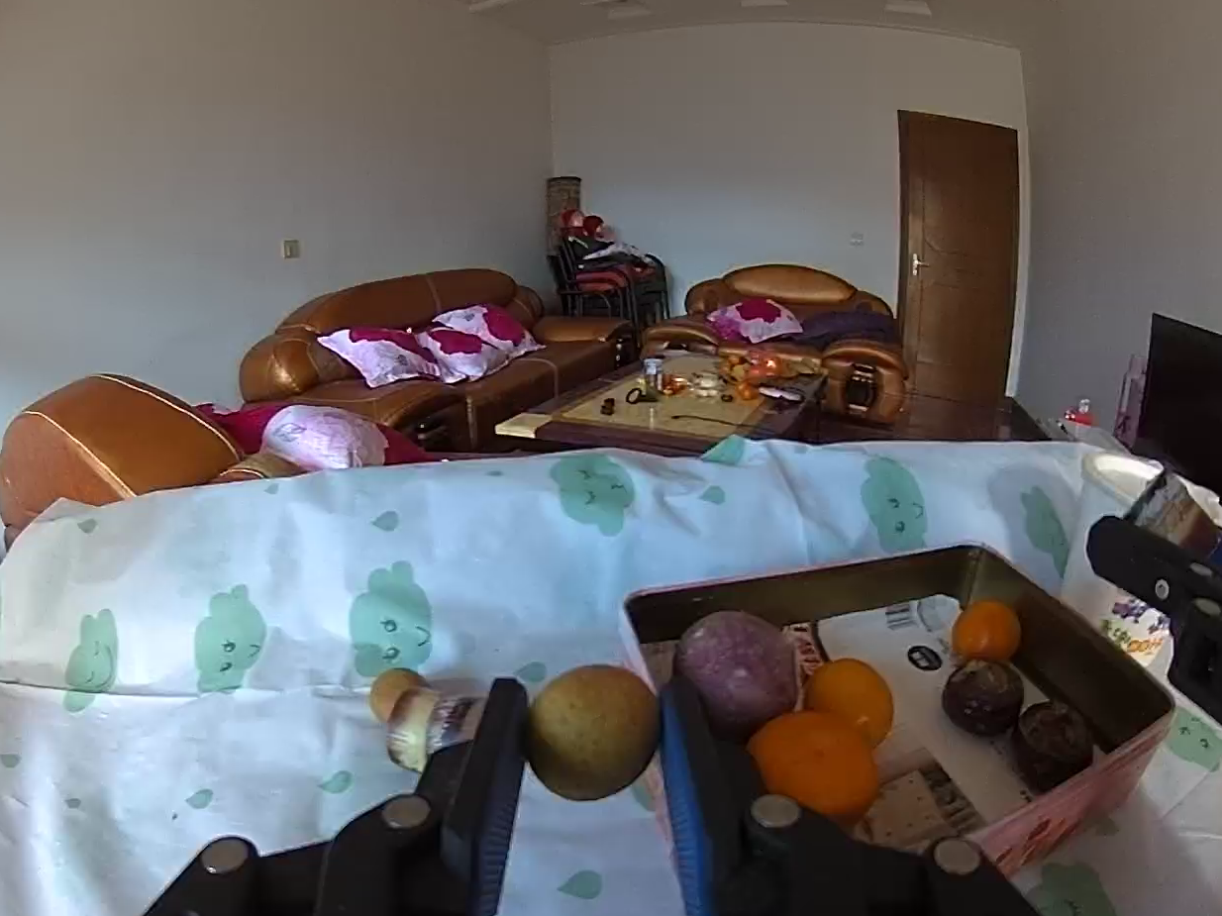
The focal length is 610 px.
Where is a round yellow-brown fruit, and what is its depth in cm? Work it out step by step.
Position in the image: (594, 718)
Edge pixels: (592, 665), (592, 799)
Span in pixels = 799 − 665 = 134 px
Actual span ≈ 2.5 cm
Depth = focal length × actual span / span in pixels = 610 × 2.5 / 134 = 11.4 cm
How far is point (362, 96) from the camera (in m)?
2.377
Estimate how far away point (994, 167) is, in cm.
287.5
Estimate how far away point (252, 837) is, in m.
0.182
